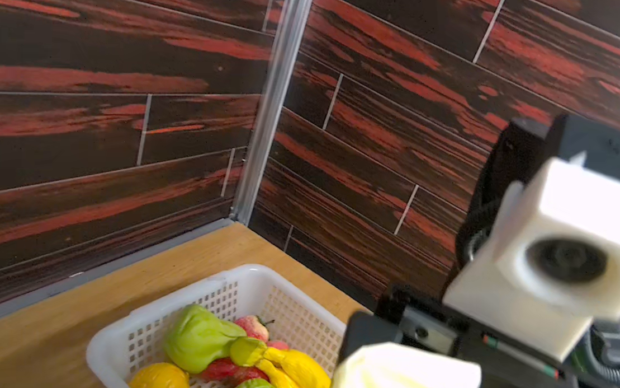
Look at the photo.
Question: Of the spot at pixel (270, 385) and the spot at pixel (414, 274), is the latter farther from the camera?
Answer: yes

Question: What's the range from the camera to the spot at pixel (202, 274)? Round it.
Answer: Around 71 cm.

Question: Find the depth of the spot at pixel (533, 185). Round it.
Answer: Somewhere near 9 cm.

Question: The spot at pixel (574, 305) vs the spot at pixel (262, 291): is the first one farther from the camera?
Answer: no

